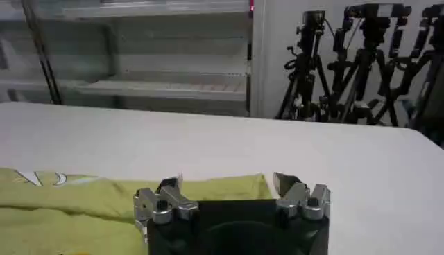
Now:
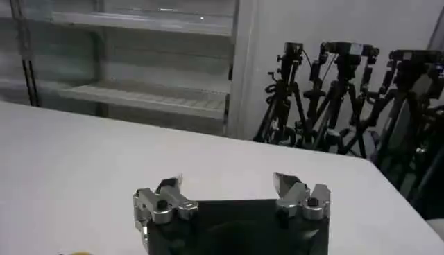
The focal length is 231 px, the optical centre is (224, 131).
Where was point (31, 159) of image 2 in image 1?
[64, 157]
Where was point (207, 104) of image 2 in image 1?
[225, 88]
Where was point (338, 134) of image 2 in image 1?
[366, 105]
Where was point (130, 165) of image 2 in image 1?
[162, 156]
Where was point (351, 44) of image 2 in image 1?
[379, 5]
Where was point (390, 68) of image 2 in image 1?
[424, 28]
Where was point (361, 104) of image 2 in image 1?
[391, 71]
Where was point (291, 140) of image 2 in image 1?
[315, 116]
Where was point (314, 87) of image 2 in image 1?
[339, 58]
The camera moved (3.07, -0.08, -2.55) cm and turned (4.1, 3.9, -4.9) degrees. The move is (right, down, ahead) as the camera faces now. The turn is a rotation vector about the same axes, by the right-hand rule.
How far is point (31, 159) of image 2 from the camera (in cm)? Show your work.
Match in image 1: (64, 157)
Lens distortion: small
Corrected for the turn = (64, 157) rotated by (-4.1, -3.9, 4.9) degrees = (35, 160)
Shift in x = 35 - 31 = 4 px, too small to triangulate
Estimated depth: about 43.4 cm
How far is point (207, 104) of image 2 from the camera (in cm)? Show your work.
Match in image 1: (225, 88)
Lens distortion: small
Corrected for the turn = (225, 88) rotated by (-4.1, -3.9, 4.9) degrees = (212, 104)
Shift in x = 212 - 207 = 5 px, too small to triangulate
Estimated depth: about 116.8 cm
